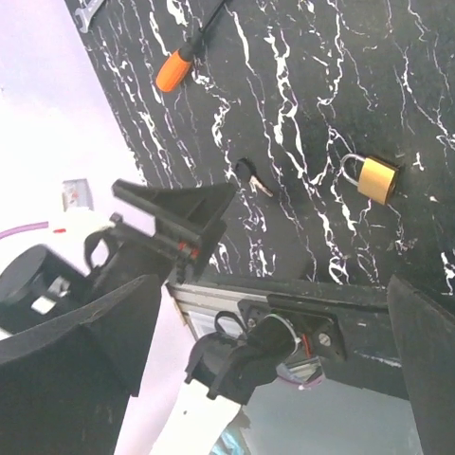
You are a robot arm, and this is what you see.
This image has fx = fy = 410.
> Suppose the key at pixel <244, 168> is rotated so it points at the brass padlock. Does it then point right or left in the camera's view?
A) left
B) right
B
> Which way would a fan aimed from the brass padlock at the key at pixel <244, 168> push the air, left or right as seen by the camera?
A) right
B) left
B
